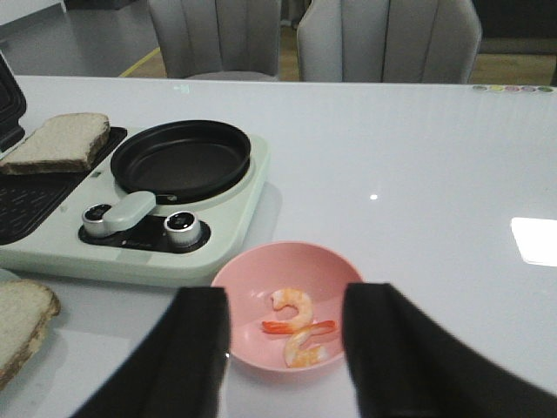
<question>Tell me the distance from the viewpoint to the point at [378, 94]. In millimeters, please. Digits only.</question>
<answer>792</answer>
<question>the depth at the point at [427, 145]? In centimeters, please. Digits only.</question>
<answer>63.9</answer>
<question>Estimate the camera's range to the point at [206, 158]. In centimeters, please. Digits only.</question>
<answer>53.7</answer>
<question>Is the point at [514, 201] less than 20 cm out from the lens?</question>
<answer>nope</answer>
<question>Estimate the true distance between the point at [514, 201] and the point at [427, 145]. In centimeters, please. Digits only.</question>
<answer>15.5</answer>
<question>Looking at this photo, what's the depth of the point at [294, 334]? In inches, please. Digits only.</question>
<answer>14.8</answer>
